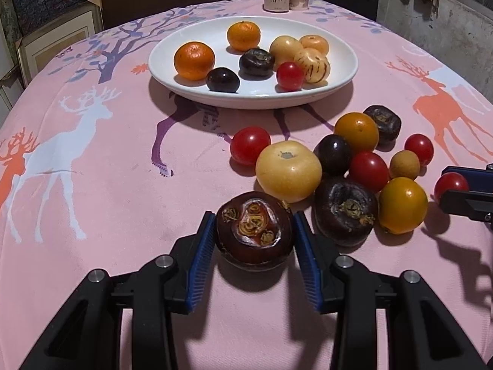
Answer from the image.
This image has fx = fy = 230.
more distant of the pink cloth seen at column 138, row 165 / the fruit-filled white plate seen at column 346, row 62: the fruit-filled white plate
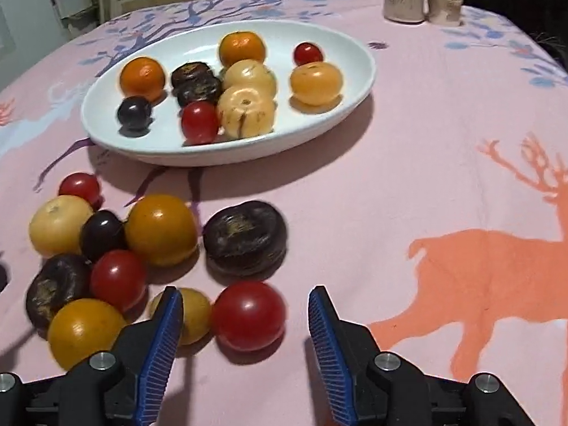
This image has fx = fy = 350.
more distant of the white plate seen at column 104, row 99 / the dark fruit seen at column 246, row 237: the white plate
